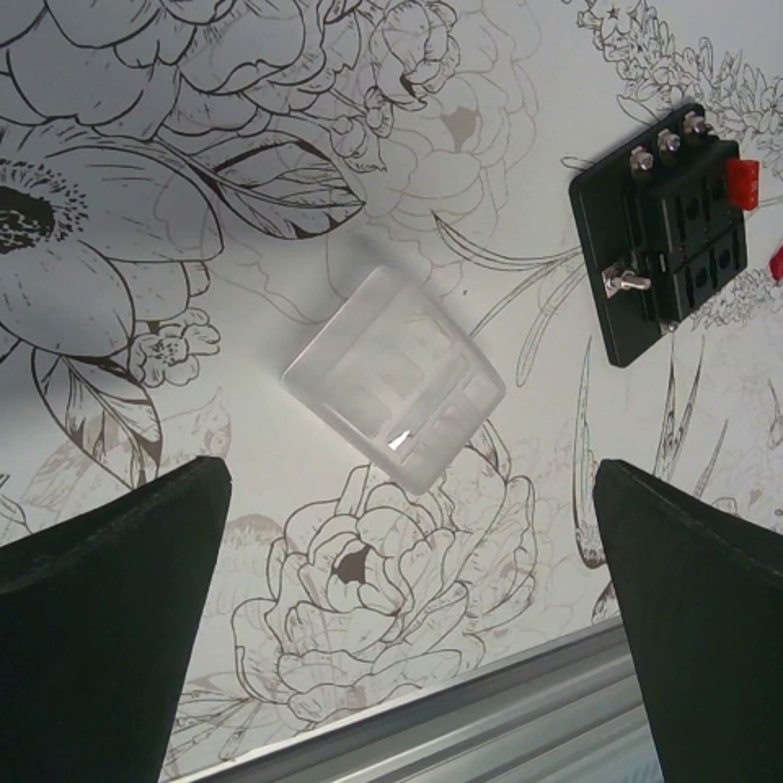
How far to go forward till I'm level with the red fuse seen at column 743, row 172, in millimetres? 132 millimetres
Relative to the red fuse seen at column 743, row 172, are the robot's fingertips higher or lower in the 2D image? lower
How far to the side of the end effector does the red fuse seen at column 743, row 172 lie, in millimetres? 128 millimetres right
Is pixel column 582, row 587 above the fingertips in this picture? no
